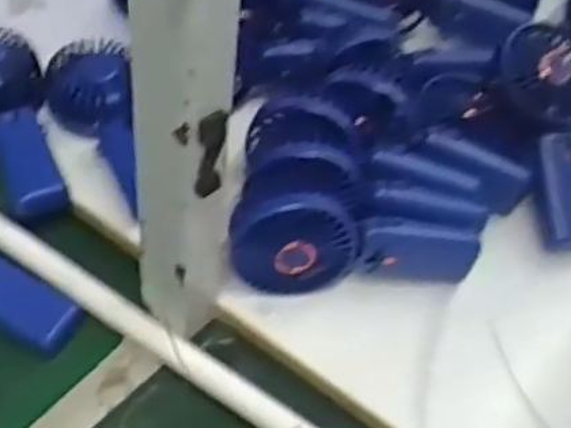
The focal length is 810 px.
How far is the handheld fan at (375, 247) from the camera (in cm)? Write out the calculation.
Edges: (229, 256), (478, 236)
Actual size: about 18.0 cm
Apparent size = sqrt((478 - 229)^2 + (256 - 236)^2) = 250 px
Distance = focal length * actual size / apparent size = 810 * 18.0 / 250 = 58.3 cm
